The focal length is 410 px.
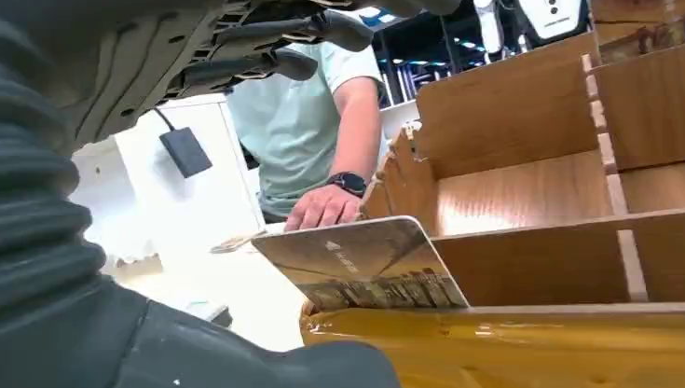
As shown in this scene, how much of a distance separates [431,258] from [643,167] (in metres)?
0.17

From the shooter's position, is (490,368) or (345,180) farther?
(345,180)

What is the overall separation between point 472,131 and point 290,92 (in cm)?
70.5

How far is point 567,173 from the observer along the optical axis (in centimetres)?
22.4

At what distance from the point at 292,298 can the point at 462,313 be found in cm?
25.2

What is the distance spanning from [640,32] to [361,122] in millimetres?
576

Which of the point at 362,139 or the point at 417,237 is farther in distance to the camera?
the point at 362,139

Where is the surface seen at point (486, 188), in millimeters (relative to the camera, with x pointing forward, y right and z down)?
(240, 87, -3)

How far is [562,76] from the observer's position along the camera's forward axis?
225mm

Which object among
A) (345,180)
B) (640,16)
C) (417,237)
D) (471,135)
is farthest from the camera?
(345,180)

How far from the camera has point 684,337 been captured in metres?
0.08

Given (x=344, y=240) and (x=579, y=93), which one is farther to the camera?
(x=579, y=93)

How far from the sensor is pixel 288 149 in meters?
0.93

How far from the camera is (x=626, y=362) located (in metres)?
0.09

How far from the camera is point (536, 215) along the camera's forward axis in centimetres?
20.4

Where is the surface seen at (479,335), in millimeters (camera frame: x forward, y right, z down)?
(105, 36, 37)

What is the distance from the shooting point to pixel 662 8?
178 millimetres

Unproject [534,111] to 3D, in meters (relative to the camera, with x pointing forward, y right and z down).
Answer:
(0.235, 0.115, -0.049)

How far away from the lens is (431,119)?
0.840 ft

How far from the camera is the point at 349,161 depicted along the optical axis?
0.70 m

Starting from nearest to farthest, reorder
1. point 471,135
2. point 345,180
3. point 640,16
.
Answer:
point 640,16 → point 471,135 → point 345,180

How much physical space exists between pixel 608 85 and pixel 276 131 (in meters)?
0.81

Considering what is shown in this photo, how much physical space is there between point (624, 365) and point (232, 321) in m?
0.28
